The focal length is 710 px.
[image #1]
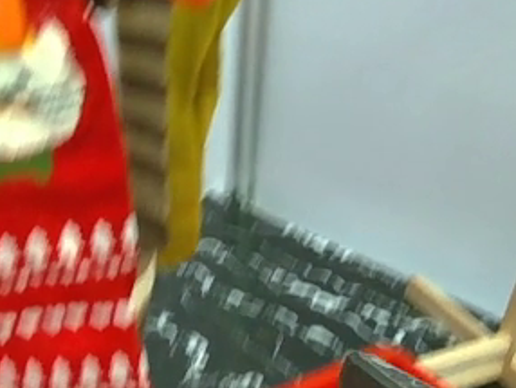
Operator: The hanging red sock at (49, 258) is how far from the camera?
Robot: Roughly 28.6cm from the viewpoint.
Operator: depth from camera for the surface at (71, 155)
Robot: The surface at (71, 155) sits about 26.8cm away.
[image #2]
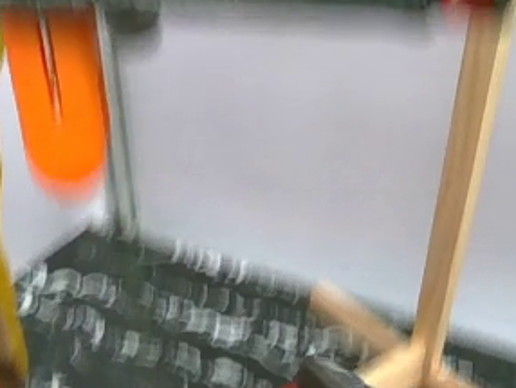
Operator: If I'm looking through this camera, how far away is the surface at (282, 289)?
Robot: Roughly 73.2cm from the viewpoint.
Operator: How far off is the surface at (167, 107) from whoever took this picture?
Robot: Looks like 80.2cm.
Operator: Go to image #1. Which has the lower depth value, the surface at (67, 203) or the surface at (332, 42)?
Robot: The surface at (67, 203) sits closer.
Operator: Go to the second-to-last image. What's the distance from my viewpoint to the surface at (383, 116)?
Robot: The surface at (383, 116) sits about 82.9cm away.
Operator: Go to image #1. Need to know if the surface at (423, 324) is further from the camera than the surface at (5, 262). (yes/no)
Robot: yes
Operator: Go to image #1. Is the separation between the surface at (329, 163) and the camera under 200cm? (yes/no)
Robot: yes
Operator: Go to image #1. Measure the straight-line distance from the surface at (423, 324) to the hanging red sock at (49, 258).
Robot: Best guess: 53.2cm.
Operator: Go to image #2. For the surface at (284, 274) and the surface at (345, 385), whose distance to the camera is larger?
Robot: The surface at (284, 274) sits farther back.
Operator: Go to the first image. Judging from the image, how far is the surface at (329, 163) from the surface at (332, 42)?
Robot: Estimated: 14.4cm.
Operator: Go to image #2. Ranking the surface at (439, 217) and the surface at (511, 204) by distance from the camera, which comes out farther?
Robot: The surface at (511, 204).
